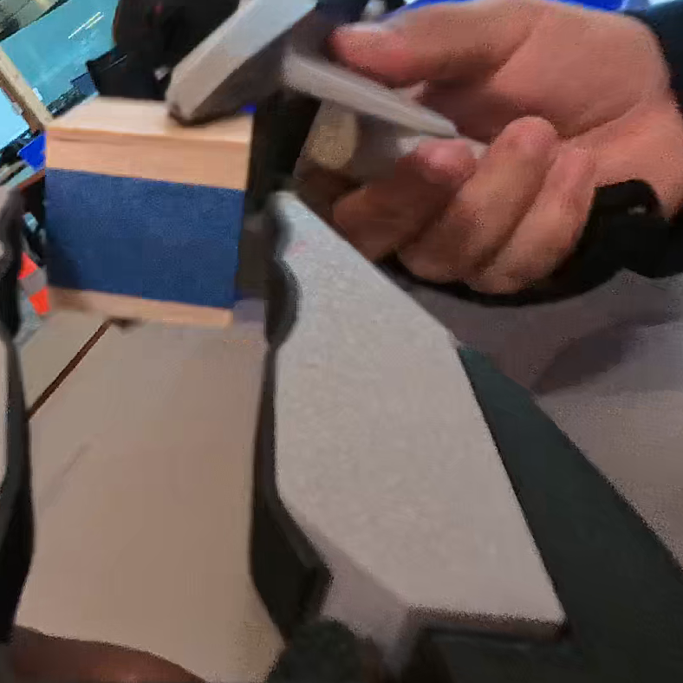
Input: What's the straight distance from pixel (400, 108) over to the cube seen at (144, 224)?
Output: ~7.1 cm
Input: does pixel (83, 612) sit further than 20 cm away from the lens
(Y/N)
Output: Y
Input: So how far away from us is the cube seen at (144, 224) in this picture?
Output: ~12.6 cm
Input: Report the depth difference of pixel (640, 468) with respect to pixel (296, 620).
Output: ~18.7 cm
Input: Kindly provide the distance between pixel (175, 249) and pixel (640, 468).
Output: ~19.2 cm
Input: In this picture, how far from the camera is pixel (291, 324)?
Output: ~10.0 cm
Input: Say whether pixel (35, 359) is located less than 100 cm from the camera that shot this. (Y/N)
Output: Y
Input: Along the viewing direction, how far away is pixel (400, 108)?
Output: ~16.5 cm
